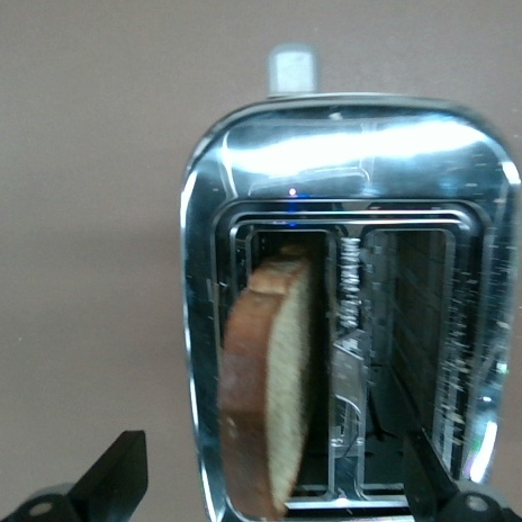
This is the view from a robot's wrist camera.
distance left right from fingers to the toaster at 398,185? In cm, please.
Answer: Right 4.9 centimetres.
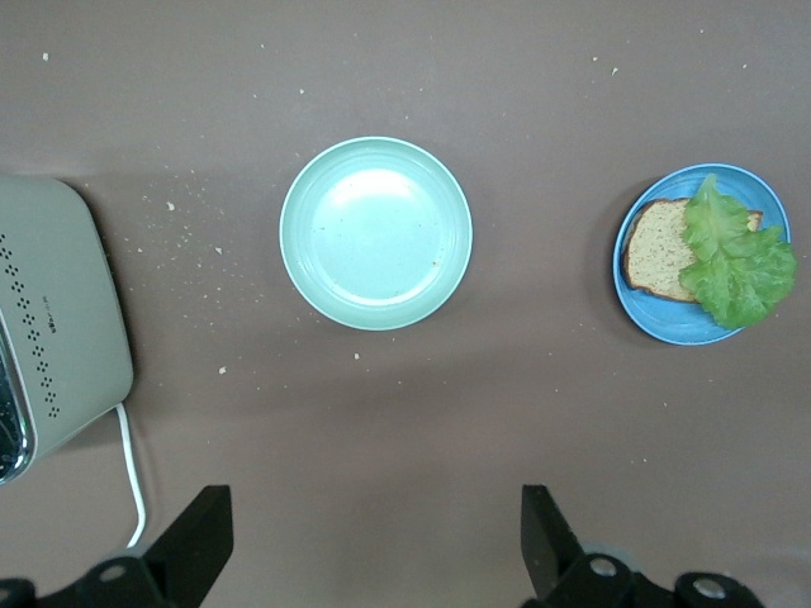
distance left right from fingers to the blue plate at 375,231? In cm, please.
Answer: Left 2.6 centimetres.
